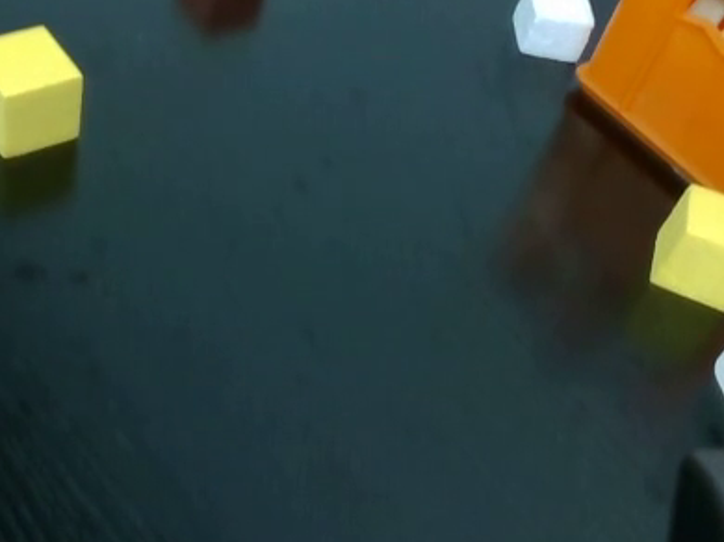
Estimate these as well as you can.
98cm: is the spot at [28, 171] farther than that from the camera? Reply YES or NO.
NO

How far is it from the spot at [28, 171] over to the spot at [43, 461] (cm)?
They're about 13.9cm apart.

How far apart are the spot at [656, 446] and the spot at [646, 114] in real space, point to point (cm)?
~20.1cm

